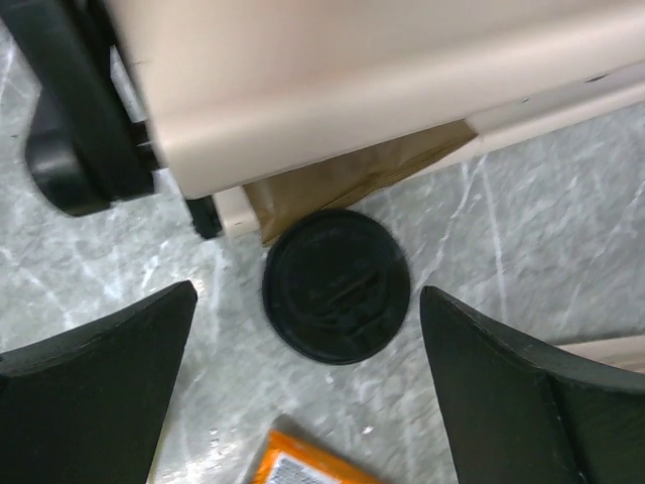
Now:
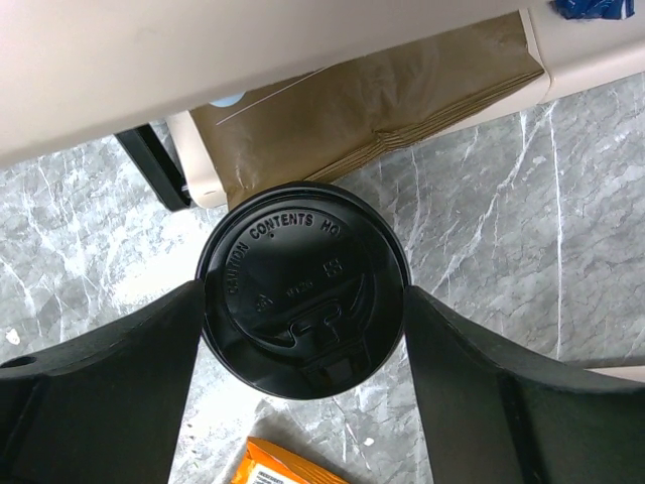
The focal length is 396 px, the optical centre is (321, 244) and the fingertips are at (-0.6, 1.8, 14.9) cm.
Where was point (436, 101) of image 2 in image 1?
[408, 154]
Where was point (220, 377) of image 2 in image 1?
[241, 382]
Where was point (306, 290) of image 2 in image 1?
[343, 282]
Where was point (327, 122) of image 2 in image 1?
[334, 169]
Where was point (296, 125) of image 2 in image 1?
[314, 170]
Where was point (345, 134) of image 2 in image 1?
[347, 177]
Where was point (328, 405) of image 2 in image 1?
[332, 401]
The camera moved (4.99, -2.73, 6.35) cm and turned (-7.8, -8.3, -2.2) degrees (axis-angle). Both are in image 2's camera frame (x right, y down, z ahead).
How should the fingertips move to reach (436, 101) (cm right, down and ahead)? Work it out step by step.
Match in image 1: (408, 154)
Lens distortion: small
Without the rotation = (408, 154) rotated by (7.8, 8.3, 2.2) degrees = (481, 94)
Shift in x = 481 - 436 = 45 px
Pixels from centre = 481 - 321 = 160 px
Depth = (focal length × move right - pixels from centre × move ahead) / shift = (396 × 4.99 - 160 × 6.35) / 45 = (1976.04 - 1016) / 45 = 960.04 / 45 = 21.3 cm
Right of the camera ≈ 6.3 cm
Down from the camera ≈ -7.8 cm
Offset = (right, down, depth) - fingertips = (6.3, -7.8, 21.3) - (-0.6, 1.8, 14.9) = (6.9, -9.6, 6.4) cm
If I closed now, would that point be between the fingertips? no
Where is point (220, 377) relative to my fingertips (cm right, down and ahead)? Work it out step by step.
Match in image 1: (241, 382)
Lens distortion: small
Without the rotation = (241, 382) rotated by (7.8, 8.3, 2.2) degrees = (297, 320)
Shift in x = 297 - 220 = 77 px
Pixels from centre = 297 - 321 = -24 px
Depth = (focal length × move right - pixels from centre × move ahead) / shift = (396 × 4.99 - (-24) × 6.35) / 77 = (1976.04 - (-152.4)) / 77 = 2128.44 / 77 = 27.6 cm
Right of the camera = (x - centre x) × depth / focal length = (220 - 321) × 27.6 / 396 = -7.0 cm
Down from the camera = (y - centre y) × depth / focal length = (377 - 244) × 27.6 / 396 = 9.3 cm
Offset = (right, down, depth) - fingertips = (-7.0, 9.3, 27.6) - (-0.6, 1.8, 14.9) = (-6.4, 7.5, 12.7) cm
If I closed now, would that point be between the fingertips? no
